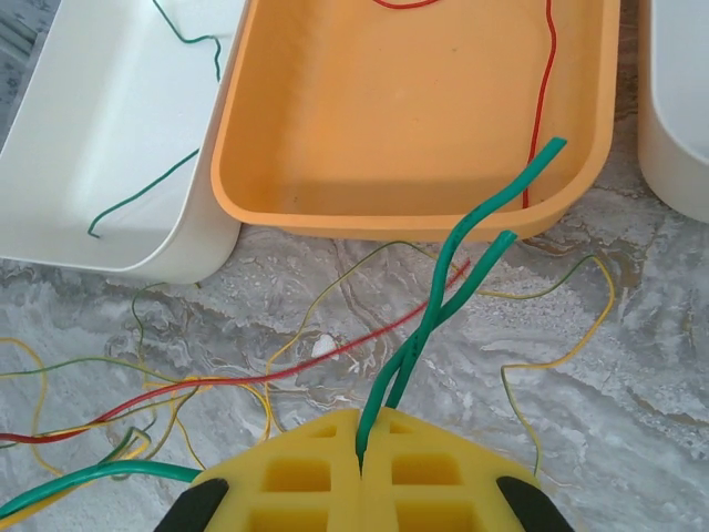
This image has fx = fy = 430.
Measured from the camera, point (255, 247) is 360 mm away.
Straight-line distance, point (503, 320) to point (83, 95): 487 mm.
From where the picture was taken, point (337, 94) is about 364 mm away.
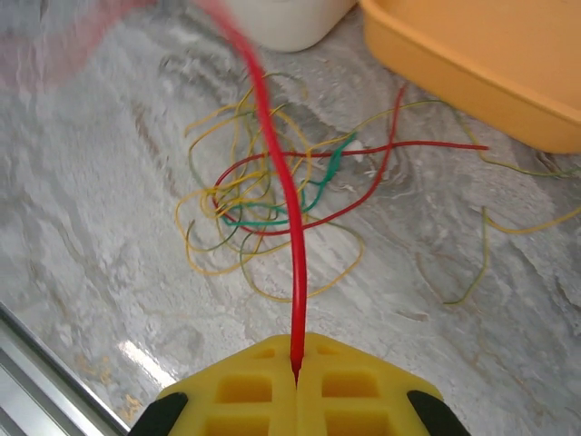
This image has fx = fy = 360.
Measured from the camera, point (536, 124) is 259 mm away.
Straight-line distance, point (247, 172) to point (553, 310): 267 mm.
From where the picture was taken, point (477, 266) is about 277 mm away.
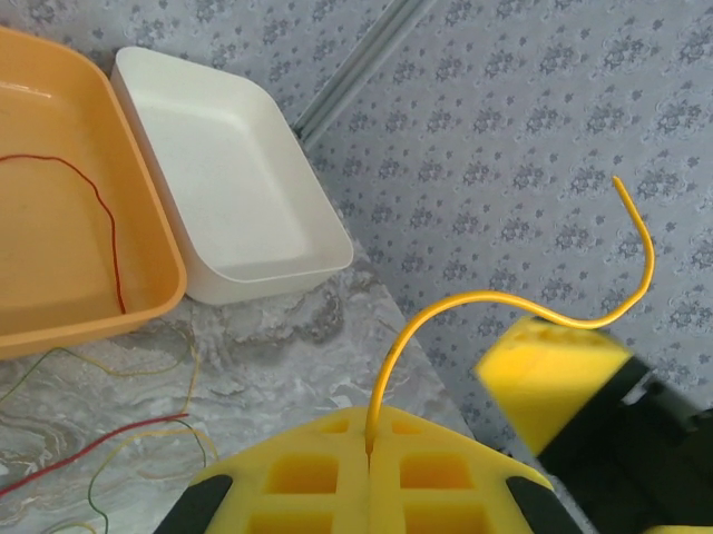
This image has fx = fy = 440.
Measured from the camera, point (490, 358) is 152 mm away.
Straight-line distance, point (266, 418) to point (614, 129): 602 mm.
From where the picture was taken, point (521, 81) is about 672 mm away.
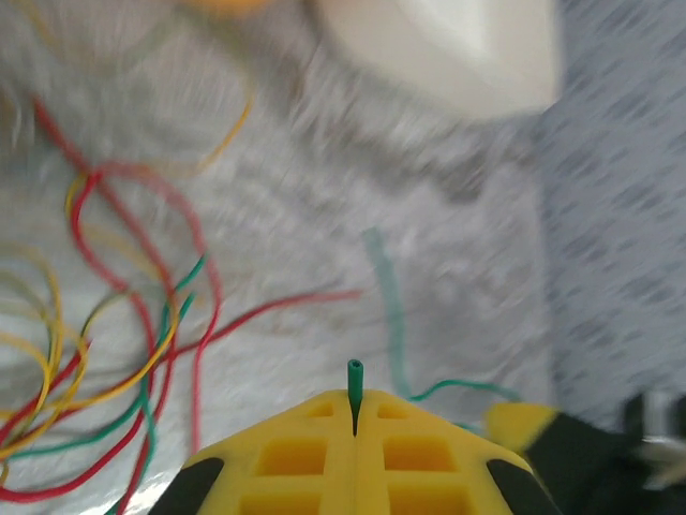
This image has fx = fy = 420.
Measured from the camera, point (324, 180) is 284 mm away.
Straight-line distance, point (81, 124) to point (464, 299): 329 mm.
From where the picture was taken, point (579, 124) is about 570 mm away.
